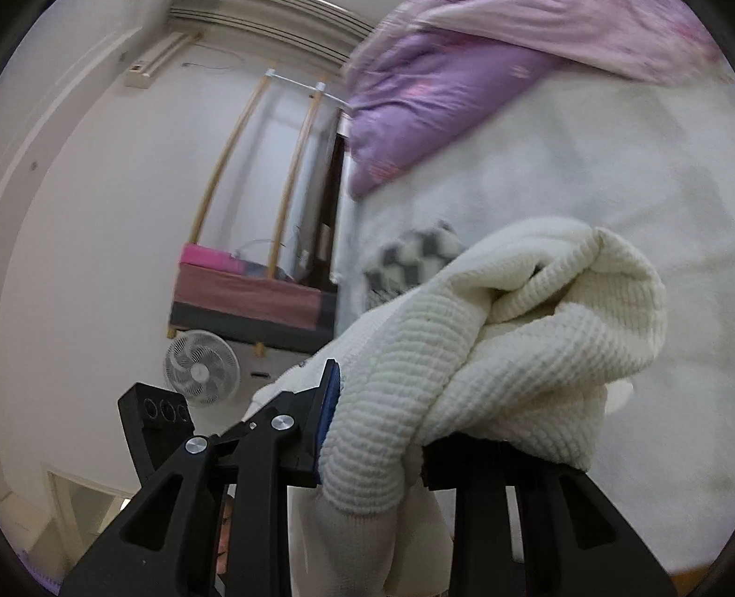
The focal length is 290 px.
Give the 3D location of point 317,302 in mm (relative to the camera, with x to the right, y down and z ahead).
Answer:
(-271, 22, 1567)

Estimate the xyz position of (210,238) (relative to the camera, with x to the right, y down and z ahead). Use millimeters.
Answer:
(-1040, -396, 1673)

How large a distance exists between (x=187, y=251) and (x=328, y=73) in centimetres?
262.4

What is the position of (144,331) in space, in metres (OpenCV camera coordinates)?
(-1.314, 0.196, 1.311)

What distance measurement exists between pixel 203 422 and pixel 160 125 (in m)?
2.217

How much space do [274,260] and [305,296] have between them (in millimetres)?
264

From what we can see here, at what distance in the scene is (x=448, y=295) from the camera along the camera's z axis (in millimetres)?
78

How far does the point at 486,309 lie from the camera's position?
0.076 meters

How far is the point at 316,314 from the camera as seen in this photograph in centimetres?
155.1

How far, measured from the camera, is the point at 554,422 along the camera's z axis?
6.0 cm

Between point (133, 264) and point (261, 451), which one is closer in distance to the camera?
point (261, 451)

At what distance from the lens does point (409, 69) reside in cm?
72.9

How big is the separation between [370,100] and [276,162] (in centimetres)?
145.0

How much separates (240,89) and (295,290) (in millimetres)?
2172

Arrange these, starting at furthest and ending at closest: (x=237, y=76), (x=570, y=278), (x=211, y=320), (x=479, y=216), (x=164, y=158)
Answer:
(x=237, y=76) → (x=164, y=158) → (x=211, y=320) → (x=479, y=216) → (x=570, y=278)

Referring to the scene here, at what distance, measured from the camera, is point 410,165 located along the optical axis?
0.793 metres

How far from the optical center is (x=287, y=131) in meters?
2.190

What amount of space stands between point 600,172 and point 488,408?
0.482 metres

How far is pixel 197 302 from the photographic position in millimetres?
1267

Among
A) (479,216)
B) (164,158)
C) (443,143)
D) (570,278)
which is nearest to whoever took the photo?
(570,278)

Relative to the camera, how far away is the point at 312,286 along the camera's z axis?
164.7 centimetres

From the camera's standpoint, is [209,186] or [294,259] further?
[294,259]

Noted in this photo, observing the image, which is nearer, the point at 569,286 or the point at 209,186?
the point at 569,286
